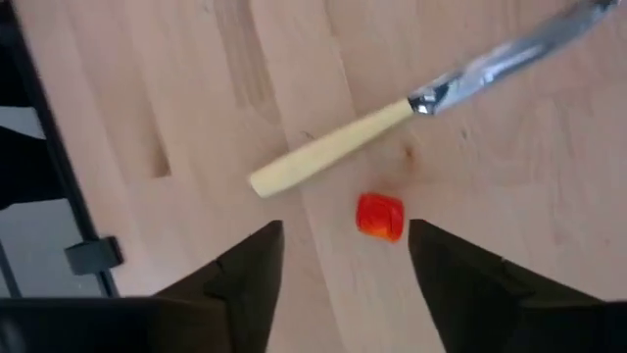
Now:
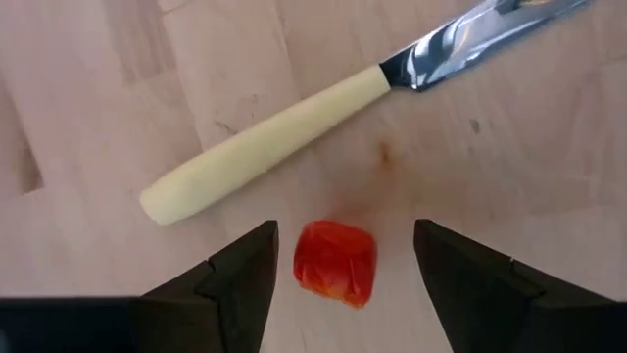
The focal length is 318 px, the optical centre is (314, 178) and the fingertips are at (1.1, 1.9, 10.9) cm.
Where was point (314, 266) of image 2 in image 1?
[369, 217]
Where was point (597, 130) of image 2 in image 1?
[532, 137]
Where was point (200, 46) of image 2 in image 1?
[291, 83]
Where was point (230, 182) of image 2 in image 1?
[310, 170]
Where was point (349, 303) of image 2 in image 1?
[389, 239]
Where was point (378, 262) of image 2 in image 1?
[404, 218]
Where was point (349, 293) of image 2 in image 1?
[390, 233]
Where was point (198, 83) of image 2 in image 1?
[288, 106]
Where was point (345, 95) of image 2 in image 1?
[386, 116]
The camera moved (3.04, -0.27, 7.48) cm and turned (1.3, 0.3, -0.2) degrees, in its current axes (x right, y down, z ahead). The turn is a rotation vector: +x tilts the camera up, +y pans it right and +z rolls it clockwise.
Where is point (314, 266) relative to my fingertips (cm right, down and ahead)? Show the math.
Match in image 1: (369, 217)
Lens distortion: small
Without the rotation = (369, 217) rotated by (-1.3, -0.3, 0.2) degrees = (367, 224)
Disparity in x = 367 - 314 = 53 px
Pixels from centre = 367 - 314 = 53 px
Depth = (focal length × move right - pixels from centre × move ahead) / disparity = (318 × 3.04 - 53 × 7.48) / 53 = (966.72 - 396.44) / 53 = 570.28 / 53 = 10.8 cm
Right of the camera = (x - centre x) × depth / focal length = (314 - 314) × 10.8 / 318 = 0.0 cm
Down from the camera = (y - centre y) × depth / focal length = (266 - 178) × 10.8 / 318 = 3.0 cm
From the fingertips = (right, down, depth) - fingertips = (0.0, 3.0, 10.8) - (1.1, 1.9, 10.9) = (-1.1, 1.1, -0.1) cm
Is that point where the fingertips would close? maybe
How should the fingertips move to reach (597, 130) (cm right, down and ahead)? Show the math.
Match in image 1: (532, 137)
Lens distortion: small
Without the rotation = (532, 137) rotated by (-1.3, -0.3, 0.2) degrees = (529, 145)
Disparity in x = 529 - 597 = -68 px
Pixels from centre = 529 - 314 = 215 px
Depth = (focal length × move right - pixels from centre × move ahead) / disparity = (318 × 3.04 - 215 × 7.48) / (-68) = (966.72 - 1608.2) / (-68) = -641.48 / (-68) = 9.4 cm
Right of the camera = (x - centre x) × depth / focal length = (597 - 314) × 9.4 / 318 = 8.4 cm
Down from the camera = (y - centre y) × depth / focal length = (130 - 178) × 9.4 / 318 = -1.4 cm
From the fingertips = (right, down, depth) - fingertips = (8.4, -1.4, 9.4) - (1.1, 1.9, 10.9) = (7.3, -3.3, -1.5) cm
Is that point where the fingertips would close? no
